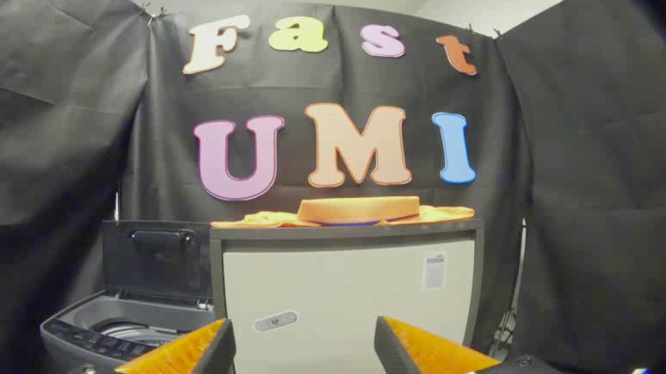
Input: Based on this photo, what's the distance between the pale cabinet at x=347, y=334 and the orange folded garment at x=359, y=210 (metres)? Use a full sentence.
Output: Measured point to point, the pale cabinet at x=347, y=334 and the orange folded garment at x=359, y=210 are 0.177m apart.
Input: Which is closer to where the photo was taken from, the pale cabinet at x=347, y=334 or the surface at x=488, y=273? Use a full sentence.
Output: Of the pale cabinet at x=347, y=334 and the surface at x=488, y=273, the one in front from the camera's view is the pale cabinet at x=347, y=334.
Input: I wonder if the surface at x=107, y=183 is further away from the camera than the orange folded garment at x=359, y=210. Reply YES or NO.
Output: YES
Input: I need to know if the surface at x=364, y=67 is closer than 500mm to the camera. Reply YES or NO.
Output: NO
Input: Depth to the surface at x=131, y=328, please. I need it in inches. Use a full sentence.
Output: The estimated depth of the surface at x=131, y=328 from the camera is 17.0in.
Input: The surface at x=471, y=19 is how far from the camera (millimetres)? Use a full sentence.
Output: Measured from the camera, the surface at x=471, y=19 is 1206mm away.
